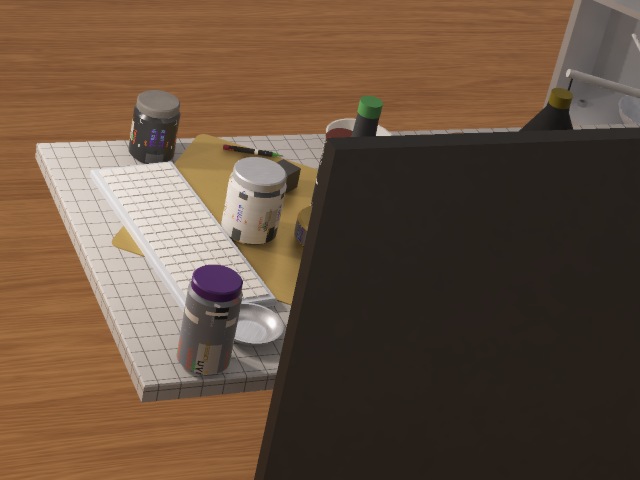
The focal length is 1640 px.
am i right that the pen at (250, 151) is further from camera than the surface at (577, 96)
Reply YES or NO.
NO.
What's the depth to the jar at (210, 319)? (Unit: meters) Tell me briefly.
Depth: 2.00 m.
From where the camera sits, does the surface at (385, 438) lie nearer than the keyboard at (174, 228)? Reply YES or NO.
YES.
